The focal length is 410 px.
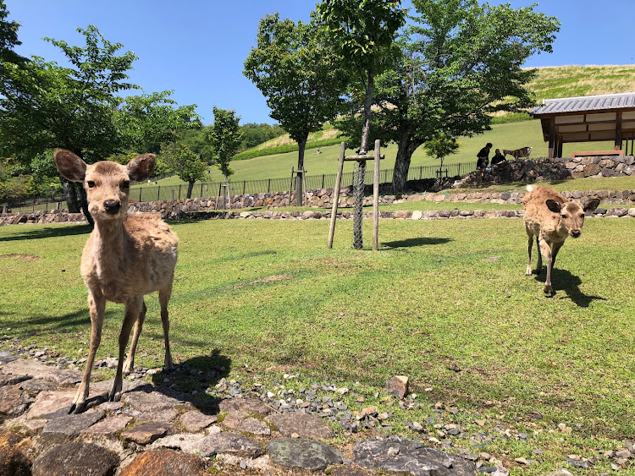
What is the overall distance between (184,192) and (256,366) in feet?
181

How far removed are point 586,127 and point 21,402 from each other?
31492mm

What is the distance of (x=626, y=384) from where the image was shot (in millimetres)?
4172

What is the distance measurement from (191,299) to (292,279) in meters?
2.08

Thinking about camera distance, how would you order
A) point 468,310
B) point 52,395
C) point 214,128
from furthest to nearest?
point 214,128, point 468,310, point 52,395

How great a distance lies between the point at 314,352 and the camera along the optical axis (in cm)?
521

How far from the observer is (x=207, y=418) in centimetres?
362

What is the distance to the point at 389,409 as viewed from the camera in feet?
12.7

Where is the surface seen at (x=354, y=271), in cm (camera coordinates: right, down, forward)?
(79, 73, 892)

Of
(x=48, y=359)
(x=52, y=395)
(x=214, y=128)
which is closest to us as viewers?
(x=52, y=395)

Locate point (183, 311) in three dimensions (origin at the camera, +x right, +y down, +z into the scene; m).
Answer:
(-2.34, 1.28, 7.21)

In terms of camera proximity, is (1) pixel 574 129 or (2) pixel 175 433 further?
(1) pixel 574 129

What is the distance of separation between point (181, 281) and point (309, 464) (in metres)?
7.29

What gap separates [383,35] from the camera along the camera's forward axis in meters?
11.1

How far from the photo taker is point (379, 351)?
17.0ft

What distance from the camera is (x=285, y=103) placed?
2736cm

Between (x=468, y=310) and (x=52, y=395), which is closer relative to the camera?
(x=52, y=395)

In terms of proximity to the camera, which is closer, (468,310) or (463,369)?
(463,369)

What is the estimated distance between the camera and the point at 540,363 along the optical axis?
15.4 ft

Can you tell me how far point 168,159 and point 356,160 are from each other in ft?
132

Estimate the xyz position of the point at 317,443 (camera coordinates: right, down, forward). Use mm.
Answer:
(-3, 1595, 3207)

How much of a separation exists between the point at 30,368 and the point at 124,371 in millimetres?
1116

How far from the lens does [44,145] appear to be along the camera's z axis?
883 inches
